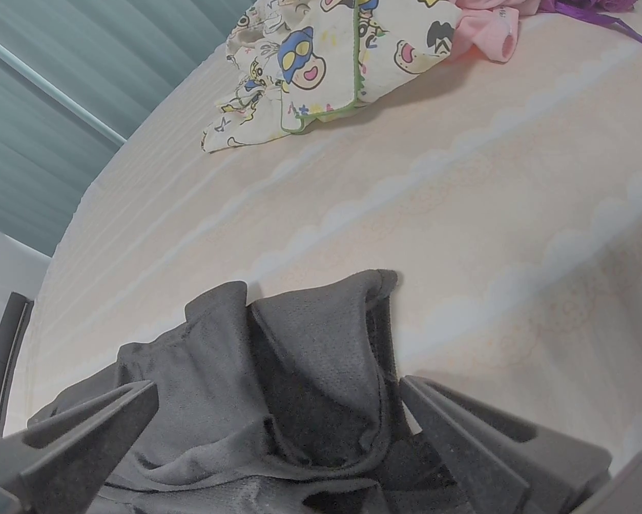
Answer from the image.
<question>Looking at this photo, would you say the surface at x=70, y=270 is nearer to the camera than the surface at x=221, y=103? True or false?</question>
<answer>False</answer>
<question>Say the depth of the surface at x=63, y=228.</question>
<answer>1.491 m</answer>
<question>From the viewpoint of this shot, is the surface at x=341, y=310 under 0.05 m away? True or false?</question>
<answer>False</answer>
<question>Can you tell me whether the surface at x=440, y=103 or the surface at x=81, y=241 is closer to the camera?</question>
<answer>The surface at x=440, y=103</answer>
<question>What's the camera depth reading for the surface at x=324, y=81?</question>
<answer>0.163 m</answer>
<question>Let me check the distance from the surface at x=341, y=310 to the surface at x=70, y=270.</question>
<answer>0.762 m</answer>
